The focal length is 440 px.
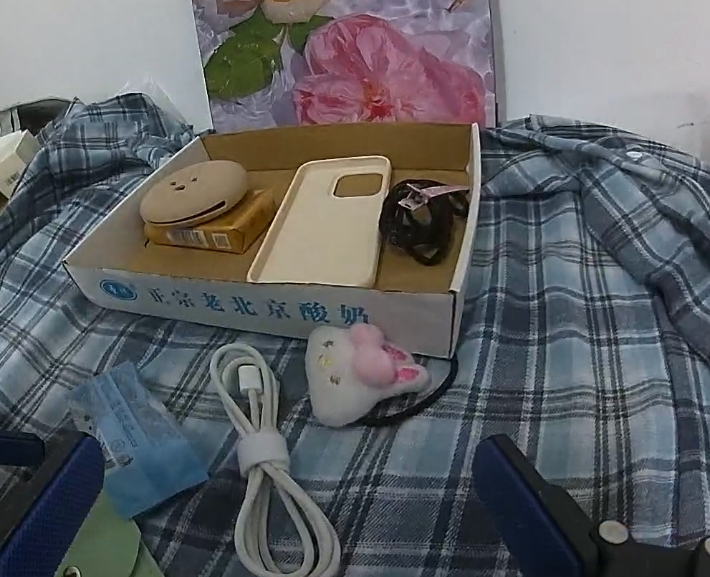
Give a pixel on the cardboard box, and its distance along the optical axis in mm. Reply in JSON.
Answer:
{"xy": [272, 296], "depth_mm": 193}

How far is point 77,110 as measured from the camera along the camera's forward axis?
0.47 meters

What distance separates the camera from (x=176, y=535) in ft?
0.46

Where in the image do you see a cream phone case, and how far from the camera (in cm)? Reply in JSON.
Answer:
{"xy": [322, 221], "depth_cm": 28.7}

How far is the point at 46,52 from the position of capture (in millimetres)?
482

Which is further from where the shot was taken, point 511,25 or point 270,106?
point 270,106

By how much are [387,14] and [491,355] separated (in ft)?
0.93

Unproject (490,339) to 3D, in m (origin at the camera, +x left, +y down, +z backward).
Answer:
(-0.064, 0.023, -0.200)

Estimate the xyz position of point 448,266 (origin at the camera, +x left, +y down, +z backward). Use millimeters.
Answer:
(-52, -12, -239)

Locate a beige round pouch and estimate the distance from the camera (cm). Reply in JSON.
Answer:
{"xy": [194, 191], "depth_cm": 28.6}

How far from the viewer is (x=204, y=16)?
375mm

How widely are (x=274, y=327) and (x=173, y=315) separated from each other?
6.5 cm

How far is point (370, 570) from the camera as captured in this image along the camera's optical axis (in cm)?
12.8

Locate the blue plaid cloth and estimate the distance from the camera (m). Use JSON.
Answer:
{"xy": [609, 367], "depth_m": 0.178}

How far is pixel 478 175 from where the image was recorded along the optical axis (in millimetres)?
235

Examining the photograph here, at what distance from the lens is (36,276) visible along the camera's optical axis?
0.31 meters

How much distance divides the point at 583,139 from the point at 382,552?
1.025 feet

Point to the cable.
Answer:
[279,489]

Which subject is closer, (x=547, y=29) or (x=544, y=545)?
(x=544, y=545)

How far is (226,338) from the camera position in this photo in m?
0.23

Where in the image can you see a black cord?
(420, 221)

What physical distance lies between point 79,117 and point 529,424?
516 millimetres

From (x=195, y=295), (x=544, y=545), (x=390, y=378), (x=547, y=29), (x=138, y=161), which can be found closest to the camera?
(x=544, y=545)
